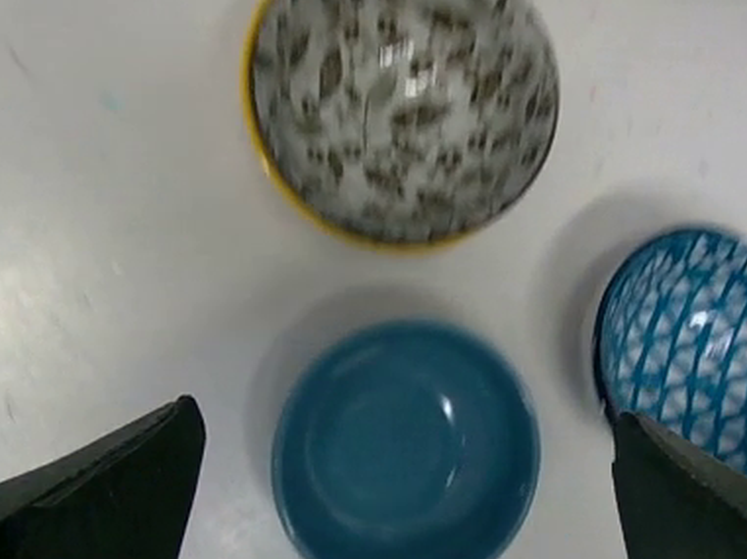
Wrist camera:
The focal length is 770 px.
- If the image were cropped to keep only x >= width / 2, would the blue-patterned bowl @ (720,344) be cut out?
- no
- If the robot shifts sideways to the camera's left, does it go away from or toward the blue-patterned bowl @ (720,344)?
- away from
